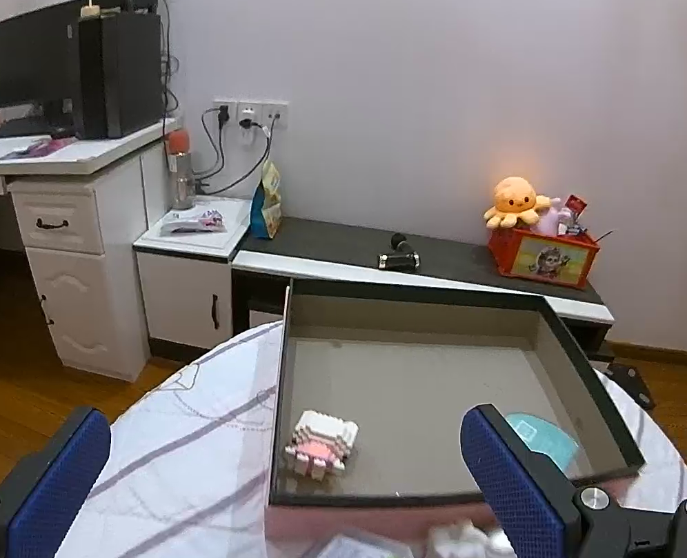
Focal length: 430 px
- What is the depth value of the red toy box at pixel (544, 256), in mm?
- roughly 1226 millimeters
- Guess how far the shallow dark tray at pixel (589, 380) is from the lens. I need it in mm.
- roughly 337 millimeters
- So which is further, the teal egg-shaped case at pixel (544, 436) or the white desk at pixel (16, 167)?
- the white desk
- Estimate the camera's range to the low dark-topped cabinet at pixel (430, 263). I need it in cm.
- roughly 126.8 centimeters
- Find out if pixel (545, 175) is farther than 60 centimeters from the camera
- yep
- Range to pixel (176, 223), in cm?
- roughly 120.9 centimeters
